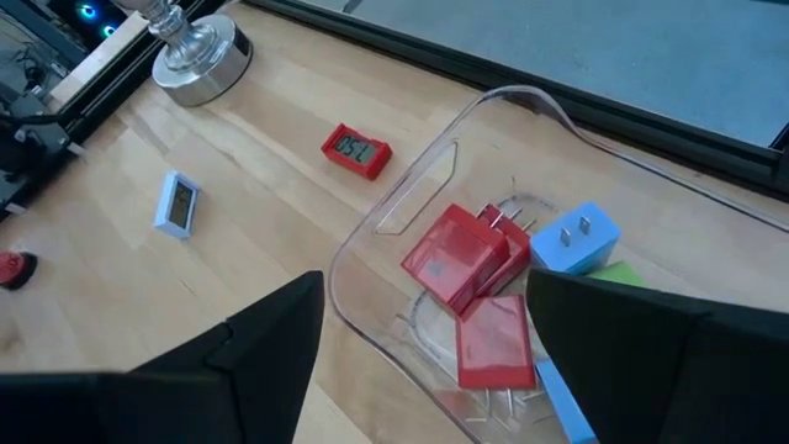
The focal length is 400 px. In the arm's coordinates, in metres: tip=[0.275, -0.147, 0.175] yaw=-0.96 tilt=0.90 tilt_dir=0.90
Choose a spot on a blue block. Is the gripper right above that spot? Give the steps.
Blue block: at (571, 253)
Where the gripper would land: (497, 367)
Error right in the image: about 0.051 m
Error up in the image: about 0.057 m
Image right, in the arm's axes = (cos(yaw), sin(yaw)) = (cos(-0.96), sin(-0.96)) = (0.574, -0.819)
Image up, in the arm's axes = (-sin(yaw), cos(yaw)) = (0.819, 0.574)
Move = error right * image right + error up * image up = 0.051 * (0.574, -0.819) + 0.057 * (0.819, 0.574) = (0.076, -0.009) m
Target = tip + move = (0.275, -0.147) + (0.076, -0.009) = (0.351, -0.156) m
Distance to move = sqrt(0.076^2 + (-0.009)^2) = 0.077 m
Lined up (within 0.02 m)? 0.077 >= 0.02, so no
